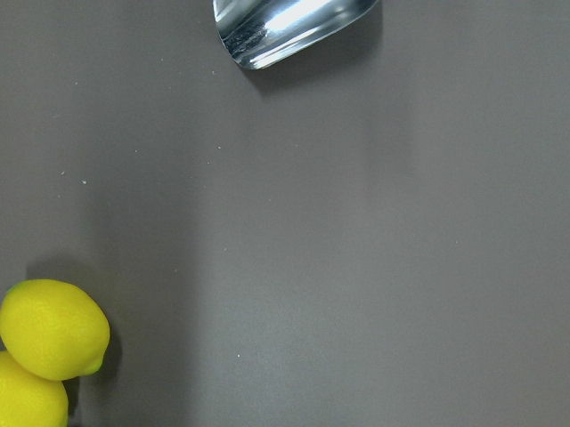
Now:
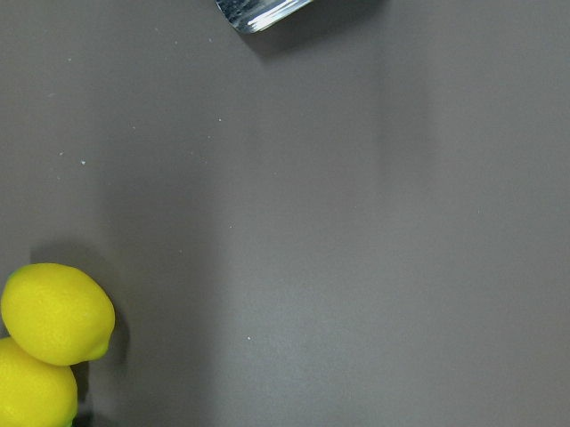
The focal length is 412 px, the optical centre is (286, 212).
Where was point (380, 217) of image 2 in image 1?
[366, 244]
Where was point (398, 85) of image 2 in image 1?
[386, 124]
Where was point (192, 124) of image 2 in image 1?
[193, 150]
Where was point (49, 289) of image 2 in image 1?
[48, 305]
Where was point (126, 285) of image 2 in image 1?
[121, 301]
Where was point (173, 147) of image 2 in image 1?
[173, 171]
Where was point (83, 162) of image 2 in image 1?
[84, 182]
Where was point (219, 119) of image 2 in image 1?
[218, 147]
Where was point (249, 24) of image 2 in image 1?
[251, 62]
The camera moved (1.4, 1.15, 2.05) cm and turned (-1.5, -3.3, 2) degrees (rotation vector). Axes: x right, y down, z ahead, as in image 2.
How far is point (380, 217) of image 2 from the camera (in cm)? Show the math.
In image 1: (366, 244)
Lens distortion: small
With the camera's turn undone = (366, 244) rotated by (1.5, 3.3, -2) degrees = (392, 230)
Parallax in y = 230 - 217 = 13 px
Pixels from centre = 230 - 212 = 18 px
Depth = (focal length × move down - pixels from centre × move ahead) / parallax = (412 × 1.15 - 18 × 2.05) / 13 = (473.8 - 36.9) / 13 = 436.9 / 13 = 33.6 cm
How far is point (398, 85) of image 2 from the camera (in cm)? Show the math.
In image 1: (386, 124)
Lens distortion: small
With the camera's turn undone = (386, 124) rotated by (1.5, 3.3, -2) degrees = (409, 107)
Parallax in y = 107 - 85 = 22 px
Pixels from centre = 107 - 212 = -105 px
Depth = (focal length × move down - pixels from centre × move ahead) / parallax = (412 × 1.15 - (-105) × 2.05) / 22 = (473.8 - (-215.25)) / 22 = 689.05 / 22 = 31.3 cm
